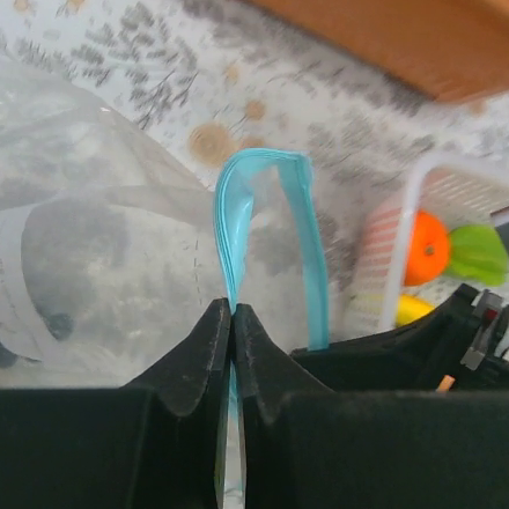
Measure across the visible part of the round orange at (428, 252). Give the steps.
True span ≈ 6.0 cm
Opposite edges: (422, 283), (436, 218)
Apparent span = √((436 − 422)² + (283 − 218)²) = 66 px
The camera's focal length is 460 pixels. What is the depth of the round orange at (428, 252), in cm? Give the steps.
Distance = focal length × true span / apparent span = 460 × 6.0 / 66 = 41.8 cm
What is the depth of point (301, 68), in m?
0.427
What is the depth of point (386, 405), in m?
0.033
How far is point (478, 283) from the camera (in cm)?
47.0
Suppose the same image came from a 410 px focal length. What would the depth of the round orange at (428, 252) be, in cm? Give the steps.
Distance = focal length × true span / apparent span = 410 × 6.0 / 66 = 37.3 cm
